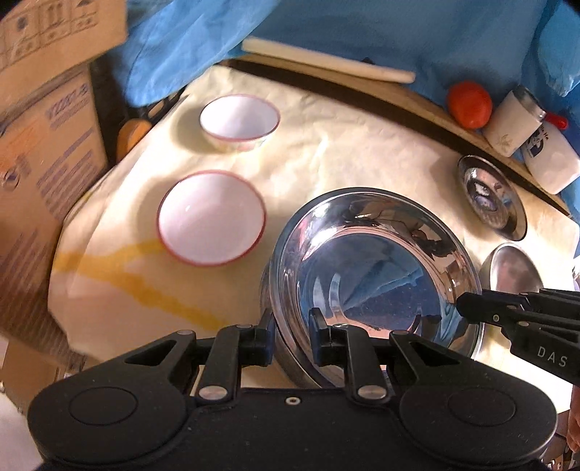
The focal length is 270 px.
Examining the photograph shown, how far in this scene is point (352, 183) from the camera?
267 millimetres

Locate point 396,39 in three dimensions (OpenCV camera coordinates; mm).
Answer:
(155, -317, 292)

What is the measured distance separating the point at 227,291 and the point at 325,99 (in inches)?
11.58

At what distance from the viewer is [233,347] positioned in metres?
0.084

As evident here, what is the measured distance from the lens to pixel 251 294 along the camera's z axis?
0.209m

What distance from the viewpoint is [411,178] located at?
295 millimetres

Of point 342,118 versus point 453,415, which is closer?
point 453,415

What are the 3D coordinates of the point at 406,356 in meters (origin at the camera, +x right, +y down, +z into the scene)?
(0.037, 0.034, 0.078)

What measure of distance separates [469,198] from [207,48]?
1.216 ft

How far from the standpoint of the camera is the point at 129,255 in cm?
19.9

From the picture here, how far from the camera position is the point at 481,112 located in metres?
0.274

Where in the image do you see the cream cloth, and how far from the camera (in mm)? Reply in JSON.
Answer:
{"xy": [326, 152], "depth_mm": 284}

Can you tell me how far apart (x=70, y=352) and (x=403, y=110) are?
488 mm

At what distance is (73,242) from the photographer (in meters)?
0.181

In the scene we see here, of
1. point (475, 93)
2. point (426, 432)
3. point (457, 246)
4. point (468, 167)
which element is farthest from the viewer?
point (468, 167)

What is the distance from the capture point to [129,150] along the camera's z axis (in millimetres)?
234

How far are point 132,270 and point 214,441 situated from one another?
0.191 meters

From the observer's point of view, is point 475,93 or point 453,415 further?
point 475,93
